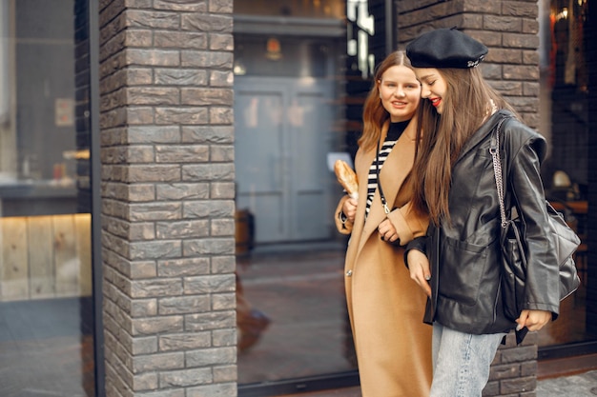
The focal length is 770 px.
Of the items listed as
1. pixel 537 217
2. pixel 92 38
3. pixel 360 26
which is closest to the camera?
pixel 537 217

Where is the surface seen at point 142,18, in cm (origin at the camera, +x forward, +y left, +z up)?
(371, 75, 87)

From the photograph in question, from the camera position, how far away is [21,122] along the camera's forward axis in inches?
240

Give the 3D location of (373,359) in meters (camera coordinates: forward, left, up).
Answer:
(3.49, -0.34, -0.73)

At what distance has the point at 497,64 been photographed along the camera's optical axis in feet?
14.3

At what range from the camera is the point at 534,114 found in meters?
4.48

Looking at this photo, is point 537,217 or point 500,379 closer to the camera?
point 537,217

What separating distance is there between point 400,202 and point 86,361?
237 centimetres

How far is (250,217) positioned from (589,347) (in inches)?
338

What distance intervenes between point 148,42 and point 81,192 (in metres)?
1.92

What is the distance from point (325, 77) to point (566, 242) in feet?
39.4

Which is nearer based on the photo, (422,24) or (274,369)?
(422,24)

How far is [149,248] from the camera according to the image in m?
3.77

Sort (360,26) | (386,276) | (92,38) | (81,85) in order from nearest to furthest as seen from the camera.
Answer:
1. (386,276)
2. (92,38)
3. (81,85)
4. (360,26)

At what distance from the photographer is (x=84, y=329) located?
489 cm

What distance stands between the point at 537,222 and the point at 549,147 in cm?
328

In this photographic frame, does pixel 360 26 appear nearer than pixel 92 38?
No

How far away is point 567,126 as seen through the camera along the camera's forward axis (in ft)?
19.0

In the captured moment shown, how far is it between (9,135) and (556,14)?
4.30 metres

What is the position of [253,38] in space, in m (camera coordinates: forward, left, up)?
(13.70, 0.80, 2.84)

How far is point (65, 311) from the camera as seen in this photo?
516 centimetres

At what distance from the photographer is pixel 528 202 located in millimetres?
2730

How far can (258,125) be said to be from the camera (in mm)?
14172
